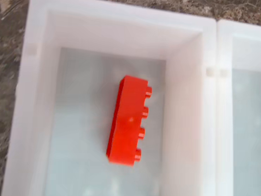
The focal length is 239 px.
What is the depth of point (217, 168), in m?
0.147
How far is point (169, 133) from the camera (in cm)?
20.2
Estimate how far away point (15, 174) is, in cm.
12.5
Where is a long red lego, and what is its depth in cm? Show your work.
Pixel: (127, 121)
Opposite edges: (113, 118), (141, 123)
Apparent span = sqrt((141 - 113)^2 + (123 - 118)^2) = 28 px
Real span ≈ 2.2 cm
Depth = focal length * real span / apparent span = 239 * 2.2 / 28 = 18.8 cm
